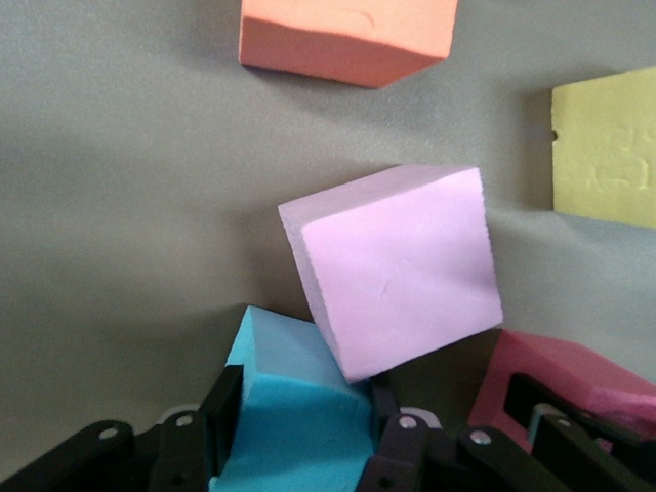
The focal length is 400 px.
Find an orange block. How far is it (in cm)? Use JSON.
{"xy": [367, 43], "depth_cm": 11.7}
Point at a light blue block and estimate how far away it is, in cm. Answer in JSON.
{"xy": [301, 440], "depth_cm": 13.6}
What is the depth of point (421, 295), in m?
0.134
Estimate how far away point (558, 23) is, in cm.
18.8
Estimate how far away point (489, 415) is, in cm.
21.7
